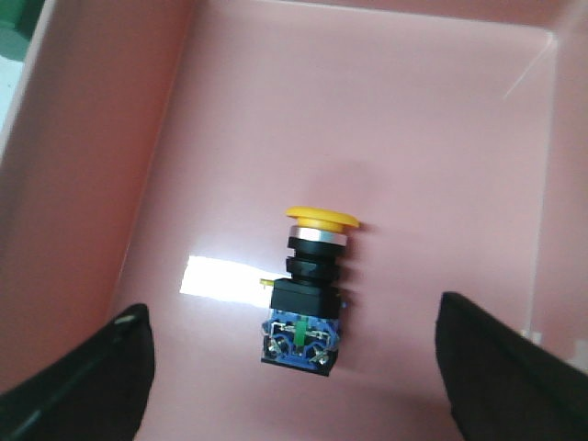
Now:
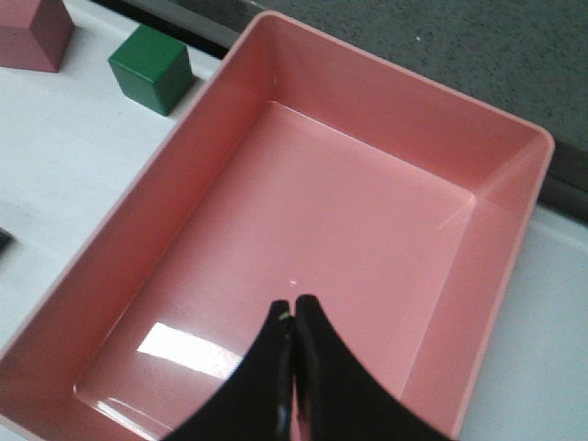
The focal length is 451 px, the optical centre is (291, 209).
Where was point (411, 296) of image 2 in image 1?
[493, 218]
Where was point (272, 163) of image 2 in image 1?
[234, 88]
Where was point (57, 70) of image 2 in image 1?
out of view
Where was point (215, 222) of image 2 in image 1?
[180, 200]
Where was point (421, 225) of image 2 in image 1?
[480, 105]
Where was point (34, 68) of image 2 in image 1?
out of view
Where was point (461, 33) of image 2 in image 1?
out of view
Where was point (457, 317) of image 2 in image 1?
[585, 242]
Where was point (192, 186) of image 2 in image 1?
[122, 161]
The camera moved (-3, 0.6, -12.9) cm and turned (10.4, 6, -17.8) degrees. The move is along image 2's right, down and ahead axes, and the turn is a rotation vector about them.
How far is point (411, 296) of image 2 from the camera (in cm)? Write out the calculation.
Match in image 1: (493, 218)
Lens distortion: small
Without the rotation = (493, 218) rotated by (-10.4, -6, 17.8) degrees = (420, 352)
Disparity in y = 352 - 296 = 56 px
Pixels from centre = 352 - 209 = 143 px
Depth = (focal length * move down - pixels from centre * move ahead) / disparity = (451 * 0.6 - 143 * (-12.9)) / 56 = (270.6 - (-1844.7)) / 56 = 2115.3 / 56 = 37.8 cm
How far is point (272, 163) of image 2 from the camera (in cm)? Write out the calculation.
Match in image 1: (234, 88)
Lens distortion: small
Without the rotation = (234, 88) rotated by (-10.4, -6, 17.8) degrees = (215, 152)
Disparity in x = 215 - 272 = -57 px
Pixels from centre = 215 - 291 = -76 px
Depth = (focal length * move right - pixels from centre * move ahead) / disparity = (451 * (-3) - (-76) * (-12.9)) / (-57) = (-1353 - 980.4) / (-57) = -2333.4 / (-57) = 40.9 cm
